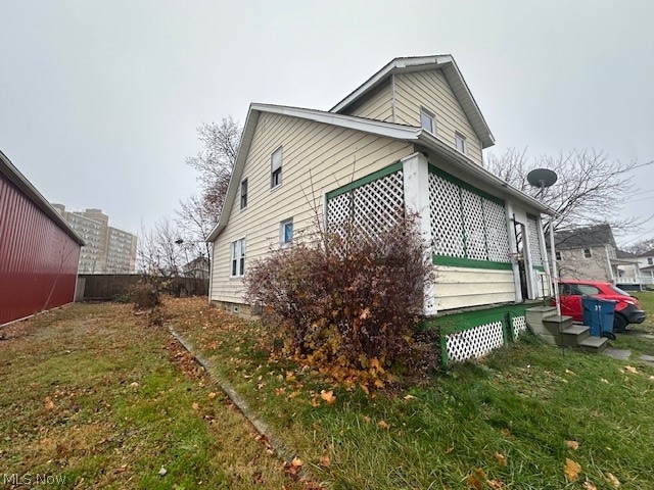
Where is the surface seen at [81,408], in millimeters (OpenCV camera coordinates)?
(-2904, 1938, 3354)

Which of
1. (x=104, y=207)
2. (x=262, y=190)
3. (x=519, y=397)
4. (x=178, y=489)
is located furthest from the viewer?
(x=104, y=207)

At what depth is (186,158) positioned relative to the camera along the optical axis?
23.2 metres

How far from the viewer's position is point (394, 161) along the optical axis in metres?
5.04

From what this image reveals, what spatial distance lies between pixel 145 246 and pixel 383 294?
2133 cm

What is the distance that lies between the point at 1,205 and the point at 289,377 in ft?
31.1

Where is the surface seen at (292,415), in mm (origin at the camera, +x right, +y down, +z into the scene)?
(-366, 1832, 3037)

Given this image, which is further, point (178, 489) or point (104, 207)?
point (104, 207)

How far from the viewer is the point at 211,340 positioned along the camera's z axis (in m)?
6.39

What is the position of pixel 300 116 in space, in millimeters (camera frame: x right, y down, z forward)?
(-711, -3500, 7746)

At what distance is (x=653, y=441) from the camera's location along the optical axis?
9.00 ft

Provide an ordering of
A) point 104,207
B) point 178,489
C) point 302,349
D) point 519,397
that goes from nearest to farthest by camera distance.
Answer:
point 178,489, point 519,397, point 302,349, point 104,207

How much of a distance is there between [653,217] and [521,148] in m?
7.46

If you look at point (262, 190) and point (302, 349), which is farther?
point (262, 190)

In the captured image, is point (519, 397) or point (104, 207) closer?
point (519, 397)

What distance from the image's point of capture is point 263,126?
10289mm

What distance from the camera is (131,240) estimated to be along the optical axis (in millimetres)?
31672

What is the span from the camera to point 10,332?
24.3 ft

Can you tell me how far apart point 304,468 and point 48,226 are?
48.2 ft

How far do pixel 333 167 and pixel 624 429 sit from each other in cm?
596

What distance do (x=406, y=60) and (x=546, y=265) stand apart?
734 cm

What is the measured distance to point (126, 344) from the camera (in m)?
6.25

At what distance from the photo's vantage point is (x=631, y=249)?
5556 cm
